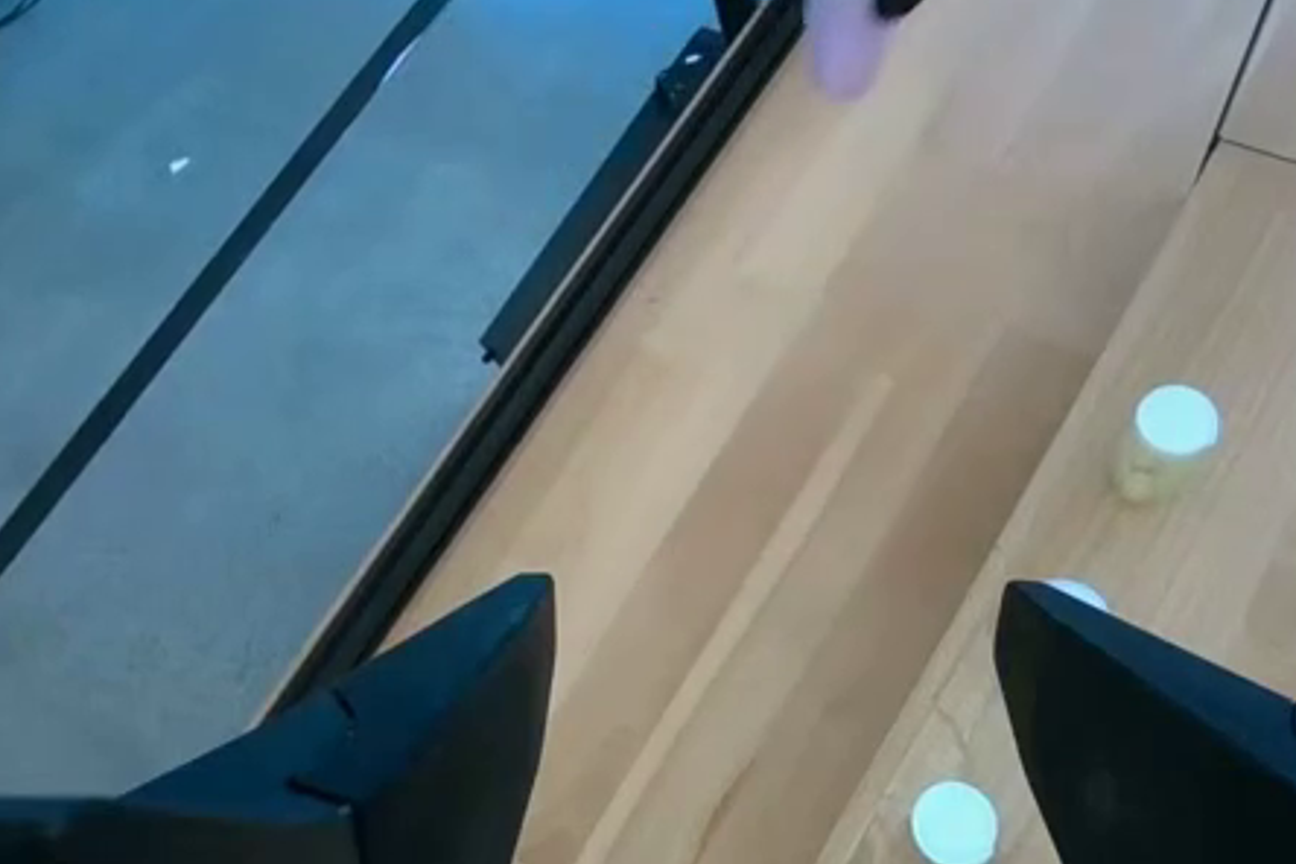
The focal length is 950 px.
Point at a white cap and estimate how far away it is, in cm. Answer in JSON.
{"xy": [1174, 415], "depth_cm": 33.2}
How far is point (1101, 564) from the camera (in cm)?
37.8
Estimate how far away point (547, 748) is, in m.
0.443
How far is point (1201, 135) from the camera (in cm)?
48.9
